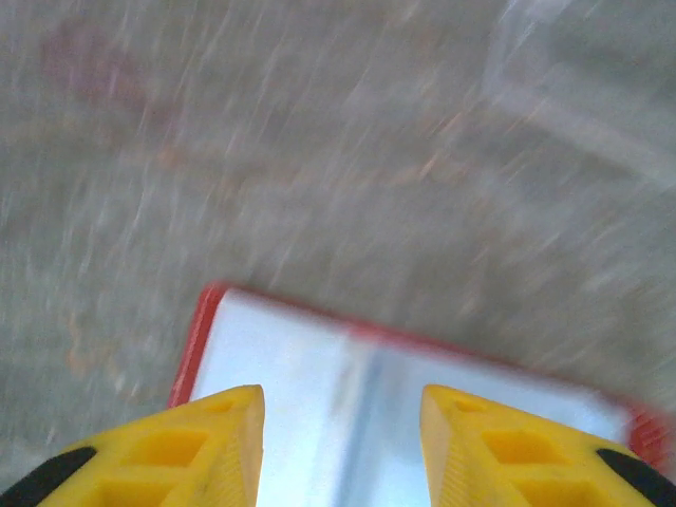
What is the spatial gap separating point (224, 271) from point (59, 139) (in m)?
0.129

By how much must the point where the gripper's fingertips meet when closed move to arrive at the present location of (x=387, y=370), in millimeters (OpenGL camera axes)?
(14, -3, -38)

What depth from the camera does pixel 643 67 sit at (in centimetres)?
13.7

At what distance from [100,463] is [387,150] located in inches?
5.23

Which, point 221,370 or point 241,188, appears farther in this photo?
point 241,188

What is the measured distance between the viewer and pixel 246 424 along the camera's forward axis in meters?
0.078

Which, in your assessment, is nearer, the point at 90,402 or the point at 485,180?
the point at 485,180

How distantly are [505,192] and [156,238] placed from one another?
147 millimetres

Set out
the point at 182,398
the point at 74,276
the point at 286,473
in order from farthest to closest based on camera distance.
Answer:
the point at 74,276
the point at 182,398
the point at 286,473

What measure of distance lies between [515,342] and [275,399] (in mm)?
83

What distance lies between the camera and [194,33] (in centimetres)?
20.2

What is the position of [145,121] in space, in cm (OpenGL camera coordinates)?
(-9.6, 6.3, -20.1)

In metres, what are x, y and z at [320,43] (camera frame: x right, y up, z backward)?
(-0.009, 0.090, -0.179)

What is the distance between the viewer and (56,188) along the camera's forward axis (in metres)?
0.210

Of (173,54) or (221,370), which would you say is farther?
(173,54)

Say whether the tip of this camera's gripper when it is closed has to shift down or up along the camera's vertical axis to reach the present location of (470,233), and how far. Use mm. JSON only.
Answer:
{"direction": "up", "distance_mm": 41}

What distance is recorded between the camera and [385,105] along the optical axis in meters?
0.164

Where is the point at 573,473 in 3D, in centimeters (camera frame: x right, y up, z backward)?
(3.3, -3.2, -5.8)

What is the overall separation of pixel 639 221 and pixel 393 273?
0.080 m

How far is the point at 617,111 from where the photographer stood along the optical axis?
137 millimetres

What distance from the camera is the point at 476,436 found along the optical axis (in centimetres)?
6.8

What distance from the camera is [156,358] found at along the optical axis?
0.173 metres

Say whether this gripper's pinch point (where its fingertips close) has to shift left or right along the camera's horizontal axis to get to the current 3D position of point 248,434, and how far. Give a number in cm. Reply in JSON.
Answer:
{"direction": "left", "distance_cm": 1.8}

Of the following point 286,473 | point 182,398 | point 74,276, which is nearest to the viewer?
point 286,473

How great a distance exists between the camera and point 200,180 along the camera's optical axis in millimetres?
184

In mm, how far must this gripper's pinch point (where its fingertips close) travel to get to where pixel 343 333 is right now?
51

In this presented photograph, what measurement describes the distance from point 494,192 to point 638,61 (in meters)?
0.064
